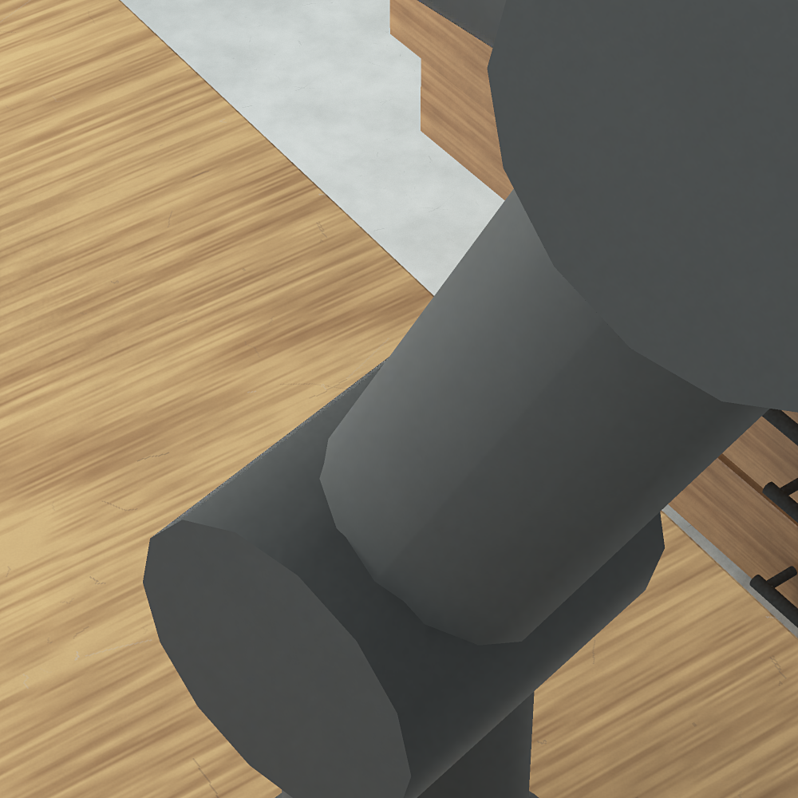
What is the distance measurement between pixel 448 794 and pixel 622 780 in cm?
18.5

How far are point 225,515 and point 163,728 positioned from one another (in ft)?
0.867

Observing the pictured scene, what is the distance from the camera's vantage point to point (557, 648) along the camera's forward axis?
64.7 cm

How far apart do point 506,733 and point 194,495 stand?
0.975 feet

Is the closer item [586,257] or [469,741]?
[586,257]

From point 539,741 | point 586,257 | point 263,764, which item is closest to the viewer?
point 586,257

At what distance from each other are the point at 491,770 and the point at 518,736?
0.040 ft

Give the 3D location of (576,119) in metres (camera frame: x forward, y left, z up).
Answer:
(0.442, -0.031, 0.049)

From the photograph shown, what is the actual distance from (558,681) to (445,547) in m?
0.312

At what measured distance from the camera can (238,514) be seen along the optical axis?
0.618 metres

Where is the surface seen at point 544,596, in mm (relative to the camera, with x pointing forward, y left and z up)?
(597, -35, -47)

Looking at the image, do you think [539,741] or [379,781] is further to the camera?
[539,741]

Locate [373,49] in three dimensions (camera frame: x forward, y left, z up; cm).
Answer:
(247.4, 2.6, 34.5)

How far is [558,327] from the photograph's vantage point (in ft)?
1.654

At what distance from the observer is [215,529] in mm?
616

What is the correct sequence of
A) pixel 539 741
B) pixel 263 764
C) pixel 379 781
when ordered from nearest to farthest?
pixel 379 781
pixel 263 764
pixel 539 741

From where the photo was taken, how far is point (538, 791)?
0.847 metres

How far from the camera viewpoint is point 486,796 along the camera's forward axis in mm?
688

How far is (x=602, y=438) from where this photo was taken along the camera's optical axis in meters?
0.520

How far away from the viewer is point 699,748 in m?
0.860

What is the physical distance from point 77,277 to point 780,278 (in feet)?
2.104

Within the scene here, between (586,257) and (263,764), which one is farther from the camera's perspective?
(263,764)

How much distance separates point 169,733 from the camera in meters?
0.865
